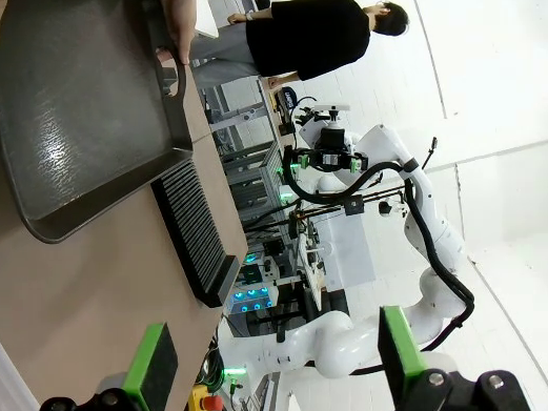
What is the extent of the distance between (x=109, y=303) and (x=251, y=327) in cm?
298.2

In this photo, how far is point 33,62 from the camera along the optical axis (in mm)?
291

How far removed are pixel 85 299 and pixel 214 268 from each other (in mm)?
396

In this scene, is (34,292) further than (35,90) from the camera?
Yes

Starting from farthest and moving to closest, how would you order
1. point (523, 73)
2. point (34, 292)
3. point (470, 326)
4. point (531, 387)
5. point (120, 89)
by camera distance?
point (523, 73) → point (470, 326) → point (531, 387) → point (120, 89) → point (34, 292)

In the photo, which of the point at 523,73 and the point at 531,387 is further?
the point at 523,73

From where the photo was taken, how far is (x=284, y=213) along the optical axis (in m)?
2.618

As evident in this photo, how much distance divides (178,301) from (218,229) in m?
0.287

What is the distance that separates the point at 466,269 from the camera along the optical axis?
400.6 centimetres

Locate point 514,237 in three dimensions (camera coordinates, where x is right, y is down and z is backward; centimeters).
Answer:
(307.2, 38.1, -418.6)

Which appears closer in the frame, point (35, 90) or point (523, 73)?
point (35, 90)

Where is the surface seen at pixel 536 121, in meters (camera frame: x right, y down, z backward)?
(3.098, -1.007, -3.677)

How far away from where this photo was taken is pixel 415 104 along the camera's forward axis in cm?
383.2

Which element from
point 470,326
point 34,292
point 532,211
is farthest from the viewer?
point 532,211

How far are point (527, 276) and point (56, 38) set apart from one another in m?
4.472

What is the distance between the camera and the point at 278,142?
7.523 ft

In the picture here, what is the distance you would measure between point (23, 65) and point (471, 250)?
4889 mm

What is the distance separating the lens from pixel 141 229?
0.598m

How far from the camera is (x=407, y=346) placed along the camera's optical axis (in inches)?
4.25

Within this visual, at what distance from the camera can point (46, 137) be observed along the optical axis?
12.14 inches

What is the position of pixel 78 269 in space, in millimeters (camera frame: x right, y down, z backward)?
(-241, 78, -424)

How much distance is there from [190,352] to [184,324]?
2.12 inches

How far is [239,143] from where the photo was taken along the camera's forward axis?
3623 millimetres
